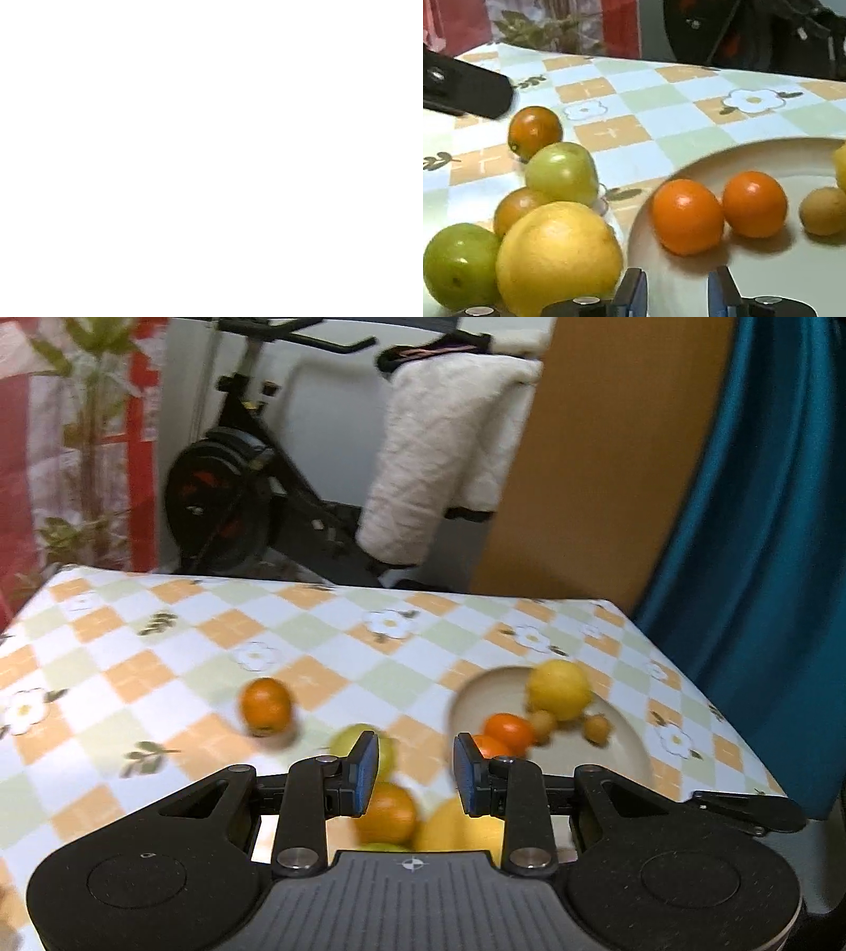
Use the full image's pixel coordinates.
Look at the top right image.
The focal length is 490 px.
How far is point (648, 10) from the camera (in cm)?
158.4
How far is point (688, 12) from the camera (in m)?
1.409
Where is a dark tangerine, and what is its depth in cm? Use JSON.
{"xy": [533, 131], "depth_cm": 34.5}
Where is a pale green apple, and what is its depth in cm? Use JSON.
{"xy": [563, 173], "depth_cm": 28.0}
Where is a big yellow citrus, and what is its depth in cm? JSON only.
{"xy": [558, 260], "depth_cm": 19.5}
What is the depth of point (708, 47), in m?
1.395
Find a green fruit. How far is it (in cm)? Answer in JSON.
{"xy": [460, 264], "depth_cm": 21.5}
